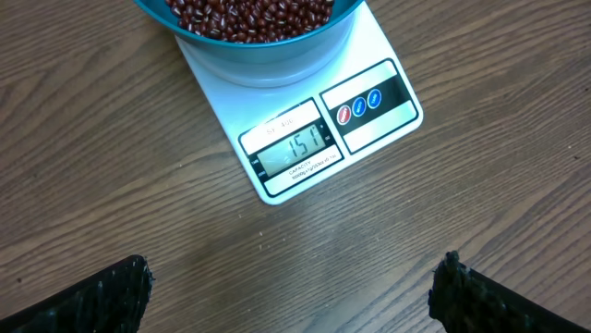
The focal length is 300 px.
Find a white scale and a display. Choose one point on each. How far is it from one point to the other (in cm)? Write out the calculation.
White scale: pixel (310, 111), depth ≈ 23.7 cm
Display: pixel (302, 143), depth ≈ 23.8 cm
Gap across the image ≈ 2.6 cm
Depth gap = 23.8 - 23.7 = 0.1 cm
Distance = √(gap across the image² + depth gap²) = √(2.6² + 0.1²) = 2.6 cm
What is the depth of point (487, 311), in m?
0.071
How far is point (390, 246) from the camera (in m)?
0.252
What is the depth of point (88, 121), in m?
0.248
